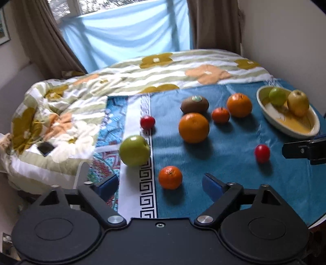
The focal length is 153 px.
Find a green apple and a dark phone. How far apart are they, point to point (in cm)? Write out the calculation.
Green apple: at (134, 150), depth ~ 25.0 cm
Dark phone: at (45, 148), depth ~ 65.6 cm
Gap in the image plane ~ 58.9 cm
Depth gap = 65.6 - 25.0 = 40.6 cm
Straight-line distance = sqrt(gap in the image plane**2 + depth gap**2) = sqrt(58.9**2 + 40.6**2) = 71.5 cm
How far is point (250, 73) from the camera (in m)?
0.82
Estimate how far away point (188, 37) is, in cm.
136.3
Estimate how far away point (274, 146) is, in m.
0.25
